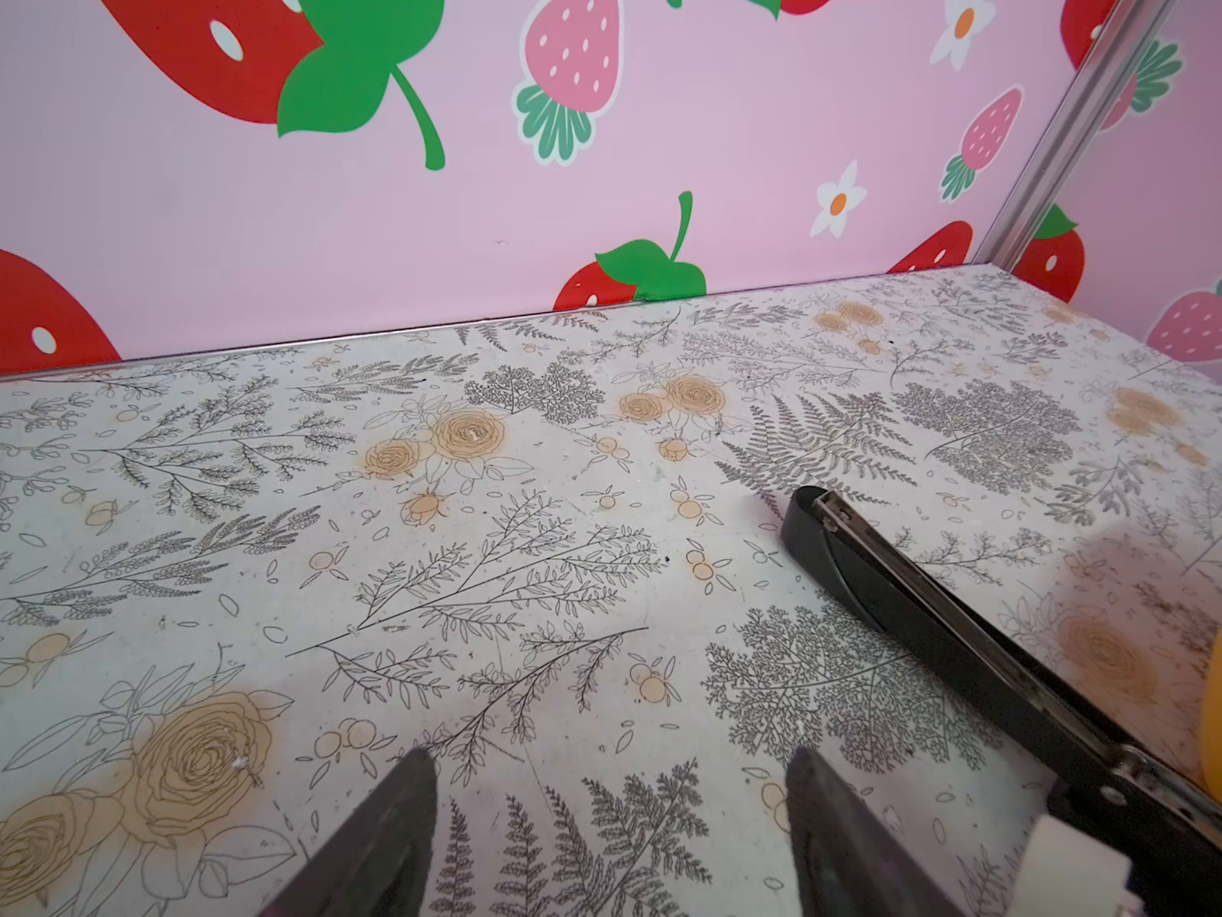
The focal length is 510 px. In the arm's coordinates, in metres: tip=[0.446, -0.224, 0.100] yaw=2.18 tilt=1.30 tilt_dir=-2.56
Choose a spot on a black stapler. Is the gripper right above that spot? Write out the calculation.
Black stapler: at (879, 591)
Where the gripper would land: (587, 897)
Offset right in the image: about 0.121 m
Offset up in the image: about 0.095 m
Image right, in the arm's axes = (cos(yaw), sin(yaw)) = (cos(2.18), sin(2.18)) = (-0.572, 0.820)
Image up, in the arm's axes = (-sin(yaw), cos(yaw)) = (-0.820, -0.572)
Move = offset right * image right + offset up * image up = 0.121 * (-0.572, 0.820) + 0.095 * (-0.820, -0.572) = (-0.147, 0.045) m
Goal = tip + move = (0.446, -0.224) + (-0.147, 0.045) = (0.299, -0.179) m
Distance to move = sqrt((-0.147)^2 + 0.045^2) = 0.154 m
Lined up (within 0.02 m)? 0.154 >= 0.02, so no
